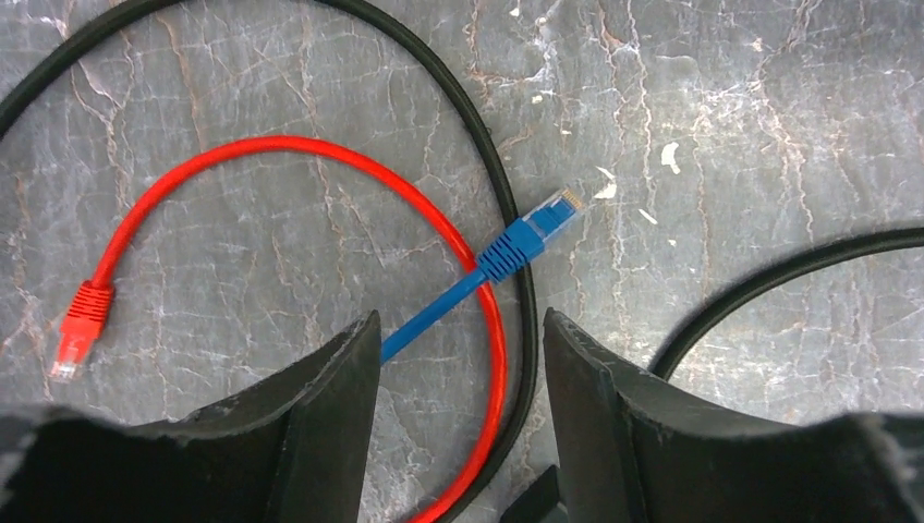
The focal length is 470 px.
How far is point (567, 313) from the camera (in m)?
0.18
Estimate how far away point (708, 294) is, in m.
0.17
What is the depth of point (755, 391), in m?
0.18
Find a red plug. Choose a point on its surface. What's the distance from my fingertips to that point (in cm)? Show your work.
Where the fingertips would meet: pixel (463, 321), depth ≈ 14.9 cm
Red plug: pixel (85, 320), depth ≈ 19.1 cm
Ahead = object depth − fingertip depth = 19.1 − 14.9 = 4.2 cm
Right of the fingertips ≈ -15.5 cm
Down from the fingertips ≈ 0.5 cm
Straight-line distance = √(ahead² + right² + down²) = √(4.2² + (-15.5)² + 0.5²) = 16.1 cm
